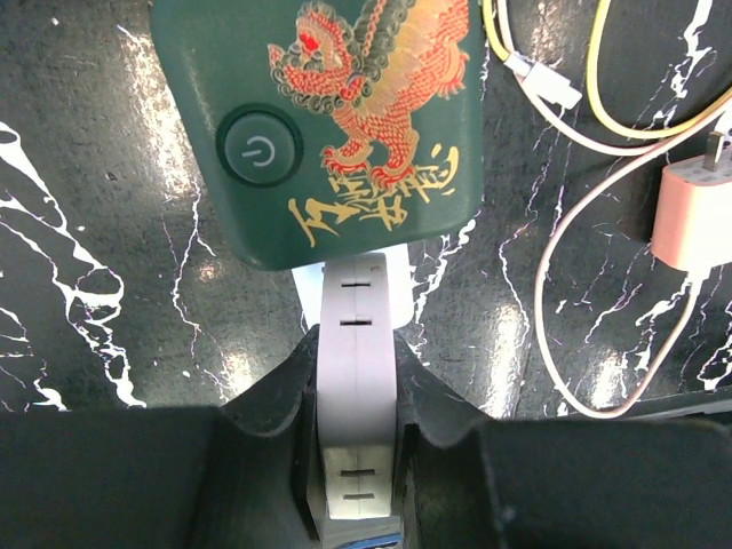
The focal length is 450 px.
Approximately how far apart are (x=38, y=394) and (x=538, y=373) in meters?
0.260

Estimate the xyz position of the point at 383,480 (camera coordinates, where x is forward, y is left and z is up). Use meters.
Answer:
(0.096, -0.003, -0.044)

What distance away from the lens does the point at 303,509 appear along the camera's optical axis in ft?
0.230

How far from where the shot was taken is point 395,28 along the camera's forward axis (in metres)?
0.075

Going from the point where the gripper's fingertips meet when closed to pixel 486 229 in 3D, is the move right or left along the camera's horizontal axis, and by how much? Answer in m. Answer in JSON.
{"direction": "right", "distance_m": 0.055}

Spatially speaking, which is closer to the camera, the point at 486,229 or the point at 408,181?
the point at 408,181

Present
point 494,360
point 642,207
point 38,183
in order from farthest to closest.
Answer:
point 494,360 → point 642,207 → point 38,183

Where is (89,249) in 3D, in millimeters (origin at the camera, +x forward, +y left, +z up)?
(176, 111, 11)

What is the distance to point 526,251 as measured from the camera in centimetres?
21.1

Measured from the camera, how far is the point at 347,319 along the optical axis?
4.02 inches

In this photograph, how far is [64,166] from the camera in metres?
0.158

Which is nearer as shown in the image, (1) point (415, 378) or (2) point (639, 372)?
(1) point (415, 378)

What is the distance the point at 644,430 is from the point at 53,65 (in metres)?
0.181

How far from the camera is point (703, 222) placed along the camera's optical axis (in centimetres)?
18.6

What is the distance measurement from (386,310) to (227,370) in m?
0.141

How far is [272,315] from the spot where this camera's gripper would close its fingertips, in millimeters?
71

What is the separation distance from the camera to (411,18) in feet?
0.245

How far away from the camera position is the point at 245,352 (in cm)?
21.6

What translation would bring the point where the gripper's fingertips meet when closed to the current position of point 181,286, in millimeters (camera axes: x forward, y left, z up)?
(42, 78, 16)

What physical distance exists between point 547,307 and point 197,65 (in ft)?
0.677

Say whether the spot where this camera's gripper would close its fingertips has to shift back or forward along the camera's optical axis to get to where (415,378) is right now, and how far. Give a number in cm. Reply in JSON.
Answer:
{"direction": "back", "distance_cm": 5.0}

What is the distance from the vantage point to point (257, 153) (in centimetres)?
8.0

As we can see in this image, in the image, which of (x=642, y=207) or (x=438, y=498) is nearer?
(x=438, y=498)

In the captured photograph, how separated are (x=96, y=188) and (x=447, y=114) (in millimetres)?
140

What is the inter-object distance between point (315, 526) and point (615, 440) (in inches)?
2.83

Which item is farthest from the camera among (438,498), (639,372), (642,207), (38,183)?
(639,372)

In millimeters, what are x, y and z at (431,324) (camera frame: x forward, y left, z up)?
(225, -32, -23)
